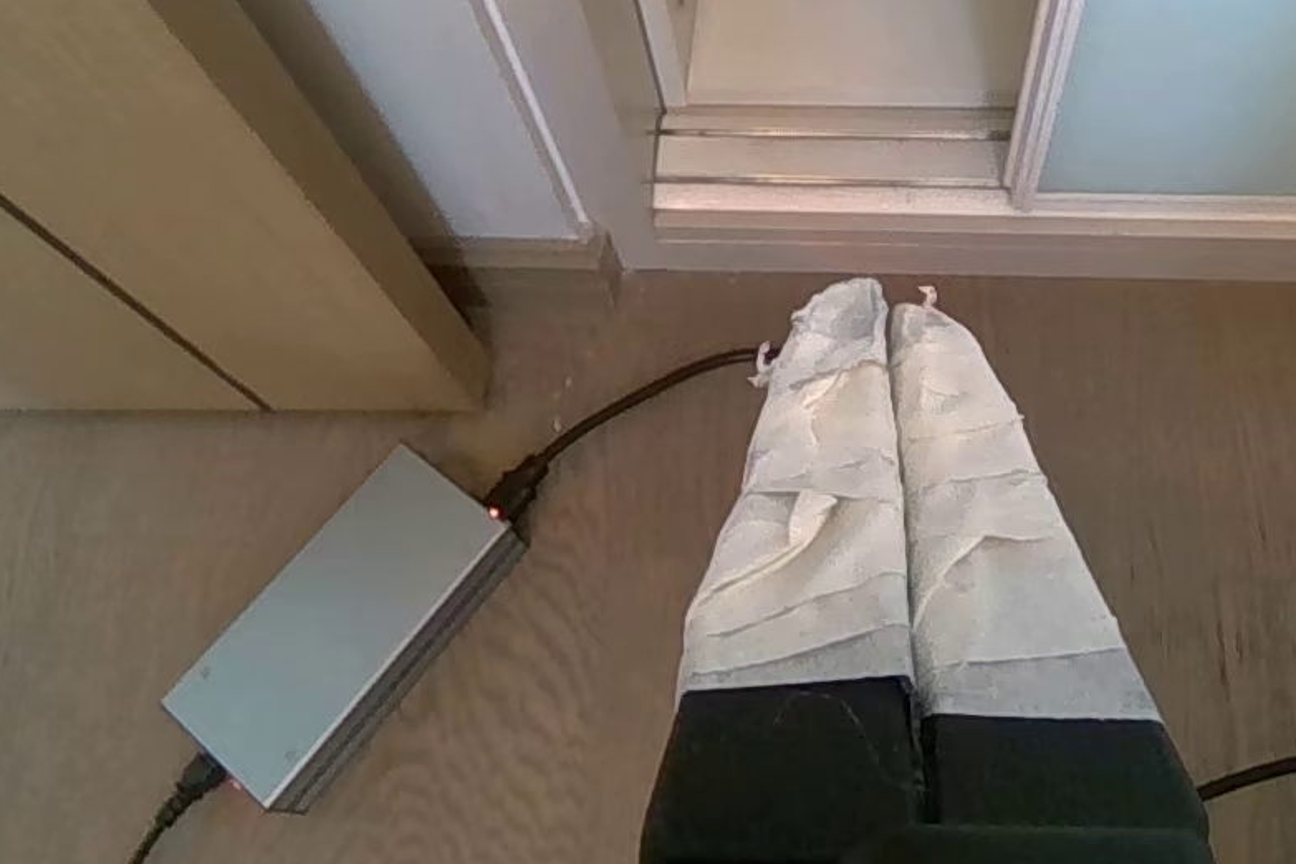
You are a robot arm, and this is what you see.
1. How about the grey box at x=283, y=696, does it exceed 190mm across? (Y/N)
N
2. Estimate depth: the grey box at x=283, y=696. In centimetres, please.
about 65.2cm
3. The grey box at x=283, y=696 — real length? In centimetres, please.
about 21.1cm
